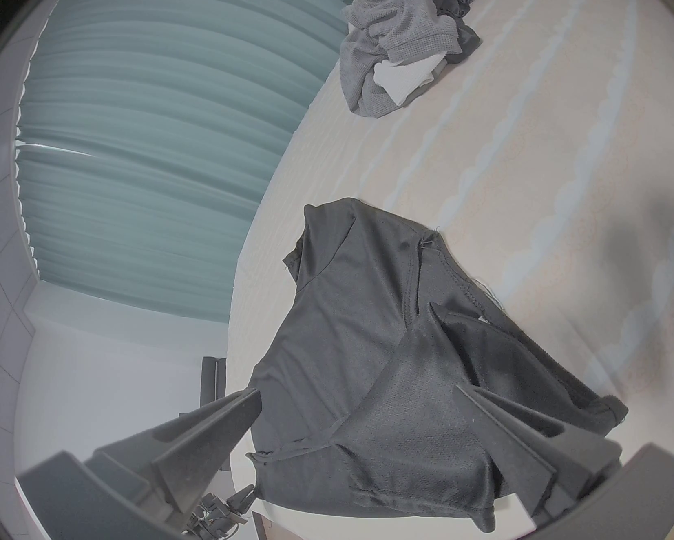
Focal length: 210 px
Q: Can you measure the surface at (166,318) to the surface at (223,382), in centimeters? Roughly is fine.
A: 97 centimeters
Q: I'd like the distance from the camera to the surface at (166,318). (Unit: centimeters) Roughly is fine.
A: 198 centimeters
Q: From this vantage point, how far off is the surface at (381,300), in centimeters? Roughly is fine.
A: 20 centimeters
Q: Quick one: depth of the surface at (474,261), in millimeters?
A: 136 millimeters
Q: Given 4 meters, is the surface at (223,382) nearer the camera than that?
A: Yes
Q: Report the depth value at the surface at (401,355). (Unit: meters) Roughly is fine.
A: 0.15 meters
